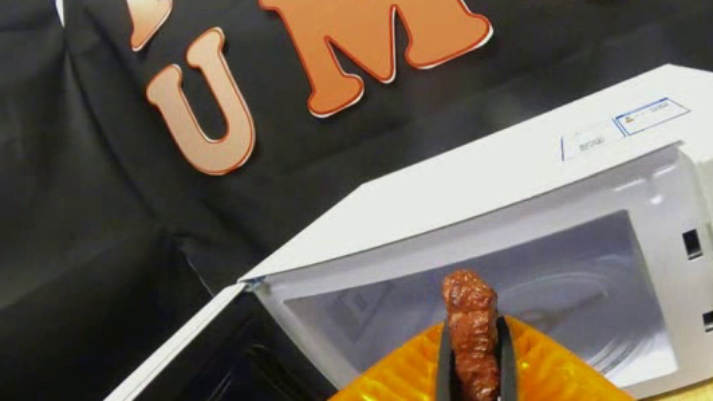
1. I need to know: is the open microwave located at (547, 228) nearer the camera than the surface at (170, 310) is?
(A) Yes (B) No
(A) Yes
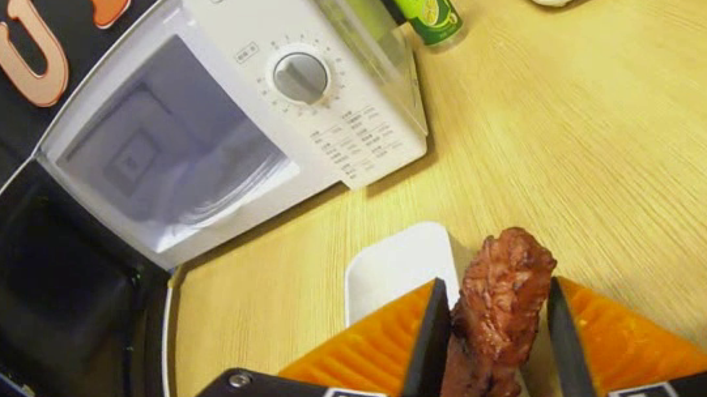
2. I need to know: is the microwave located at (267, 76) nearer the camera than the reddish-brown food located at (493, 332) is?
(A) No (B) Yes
(A) No
